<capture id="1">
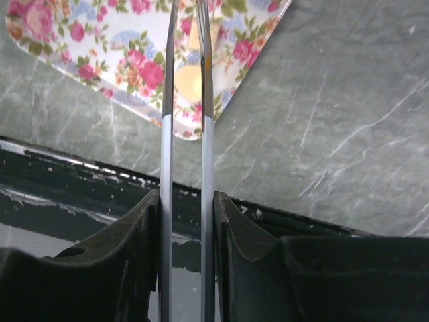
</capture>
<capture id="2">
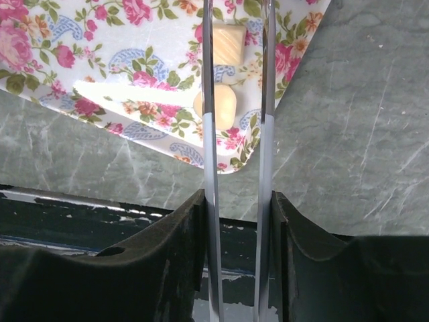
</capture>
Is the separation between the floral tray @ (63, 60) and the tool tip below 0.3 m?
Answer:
Yep
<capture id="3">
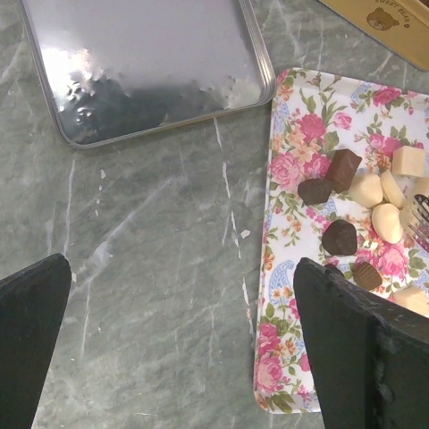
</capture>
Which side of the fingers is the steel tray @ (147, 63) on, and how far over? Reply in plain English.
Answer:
Something like 0.035 m left.
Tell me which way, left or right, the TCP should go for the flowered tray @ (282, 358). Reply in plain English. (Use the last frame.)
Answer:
Right, that's it.
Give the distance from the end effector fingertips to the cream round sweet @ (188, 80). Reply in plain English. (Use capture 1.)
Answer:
Around 0.157 m to the cream round sweet @ (188, 80).
